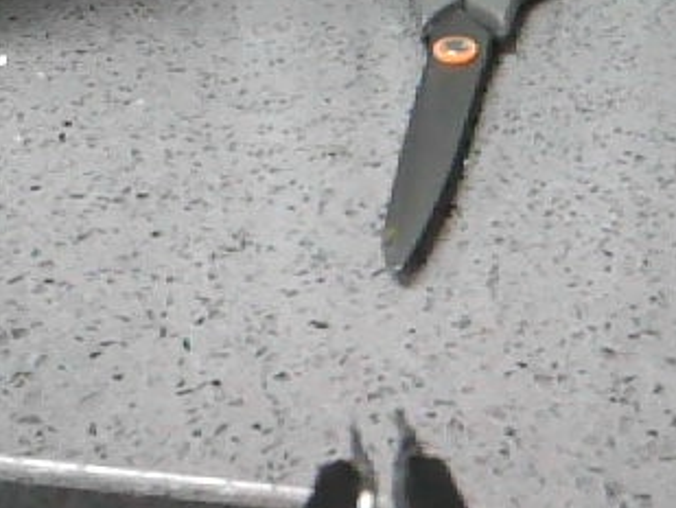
distant one of the surface at (49, 75), the surface at (539, 198) = surface at (49, 75)
the surface at (141, 99) camera distance (centimeters) = 27
distance camera to the surface at (232, 235) (centimeters) = 22
depth reading for the surface at (478, 217) (centimeters) = 23
the surface at (86, 272) depth (centimeters) = 22
the surface at (300, 252) depth (from camera) (centimeters) = 22
